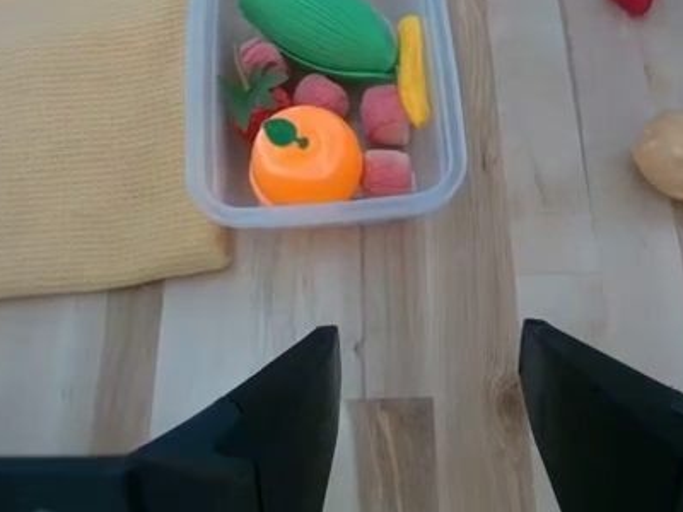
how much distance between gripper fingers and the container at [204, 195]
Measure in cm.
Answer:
The fingertips are 15.5 centimetres from the container at [204, 195].
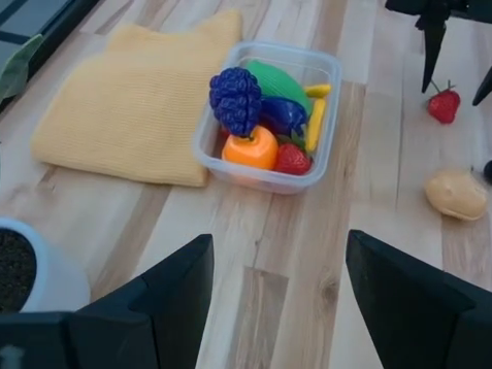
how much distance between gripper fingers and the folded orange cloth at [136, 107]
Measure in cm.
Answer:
The fingertips are 29.6 centimetres from the folded orange cloth at [136, 107].
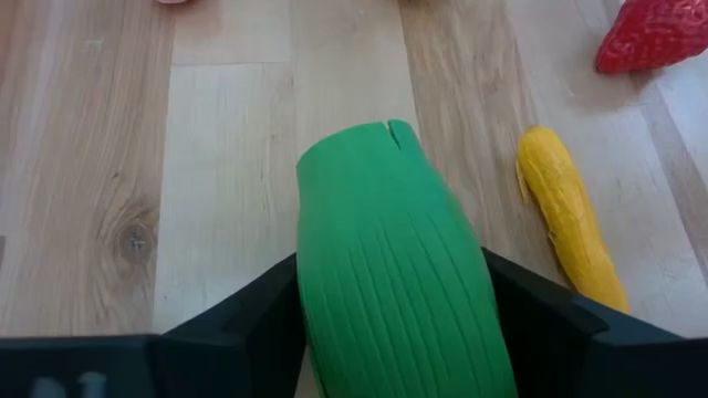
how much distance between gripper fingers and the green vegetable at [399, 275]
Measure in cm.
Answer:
The fingertips are 3.9 centimetres from the green vegetable at [399, 275].
